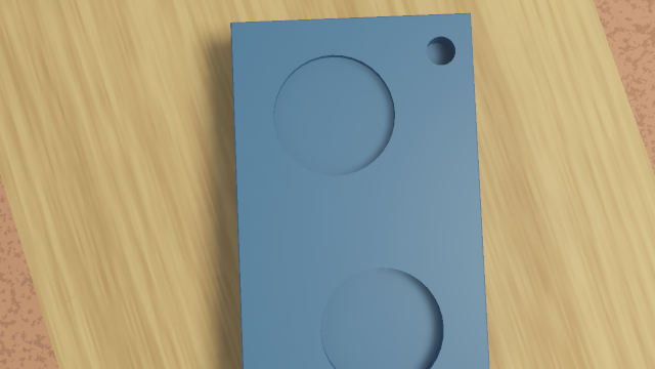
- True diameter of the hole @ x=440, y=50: 11 mm
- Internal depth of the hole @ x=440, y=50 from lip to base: 10 mm
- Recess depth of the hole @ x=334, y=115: 4 mm
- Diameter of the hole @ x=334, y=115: 44 mm
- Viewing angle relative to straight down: 3°
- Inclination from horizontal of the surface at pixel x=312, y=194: 0°
